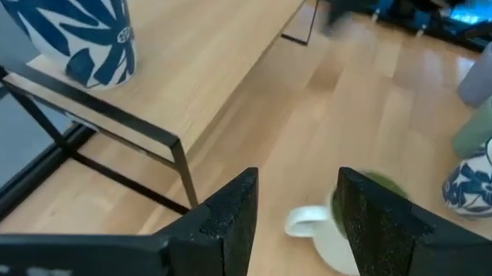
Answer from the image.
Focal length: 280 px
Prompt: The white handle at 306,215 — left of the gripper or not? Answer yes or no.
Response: No.

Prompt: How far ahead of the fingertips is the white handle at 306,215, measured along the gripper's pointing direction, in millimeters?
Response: Approximately 149 millimeters.

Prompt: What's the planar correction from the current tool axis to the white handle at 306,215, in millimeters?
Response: Right: 26 millimeters / down: 131 millimeters.

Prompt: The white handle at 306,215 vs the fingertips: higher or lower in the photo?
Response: Lower.

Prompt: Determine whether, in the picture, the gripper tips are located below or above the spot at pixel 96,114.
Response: Below.

